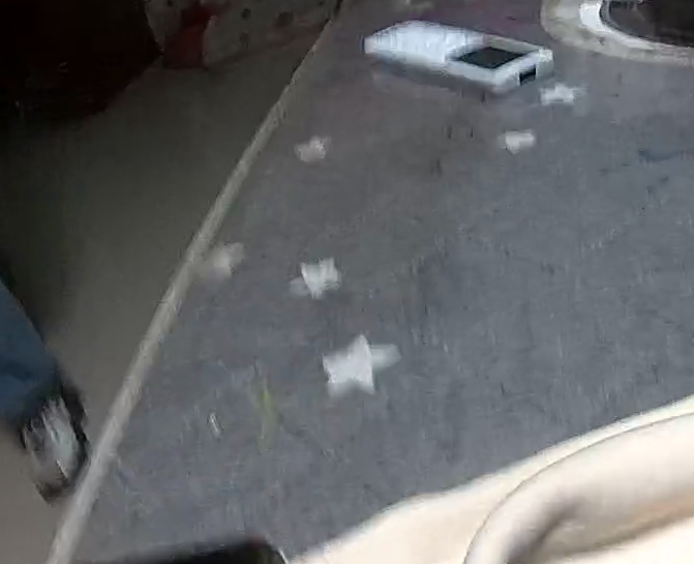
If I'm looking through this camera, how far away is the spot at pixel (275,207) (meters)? 0.392 meters
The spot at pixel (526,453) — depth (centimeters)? 20.5 centimeters
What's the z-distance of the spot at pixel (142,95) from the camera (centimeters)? 361.4 centimeters
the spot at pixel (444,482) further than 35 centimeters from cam nope
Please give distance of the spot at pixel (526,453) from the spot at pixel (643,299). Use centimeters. 7.4 centimeters
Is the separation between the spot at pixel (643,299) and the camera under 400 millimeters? yep
